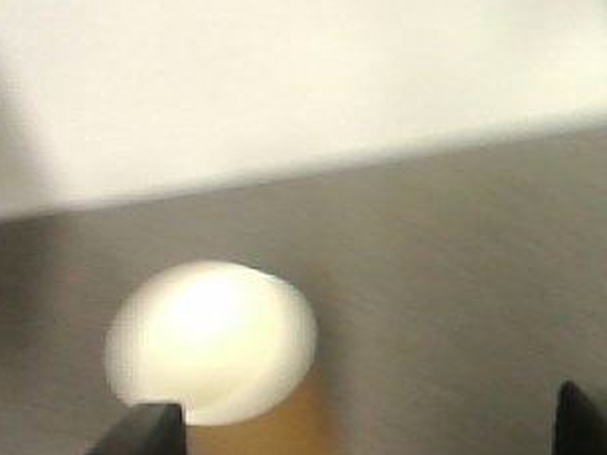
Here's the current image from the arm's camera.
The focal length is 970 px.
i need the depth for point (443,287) around 61.5 centimeters
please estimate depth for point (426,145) around 70.6 centimeters
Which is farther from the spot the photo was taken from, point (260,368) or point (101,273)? point (101,273)
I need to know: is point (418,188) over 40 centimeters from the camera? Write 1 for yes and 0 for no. 1
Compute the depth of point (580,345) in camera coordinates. around 56.0 centimeters
